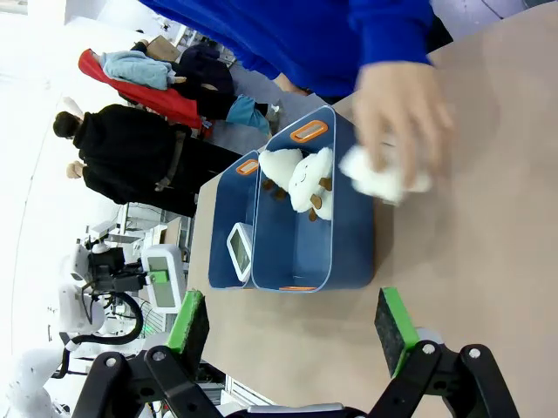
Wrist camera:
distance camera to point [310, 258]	55.2 cm
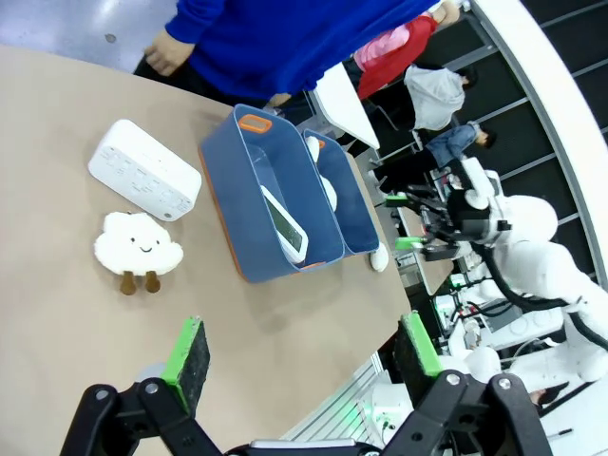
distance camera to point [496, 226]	52.4 cm
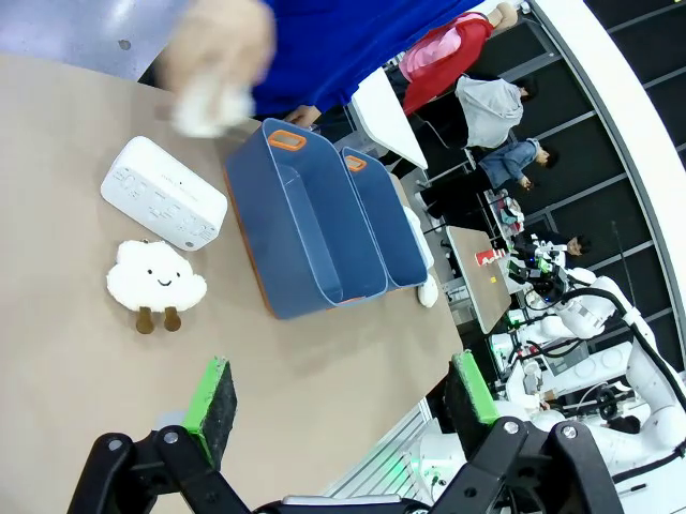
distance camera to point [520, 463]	8.8 cm
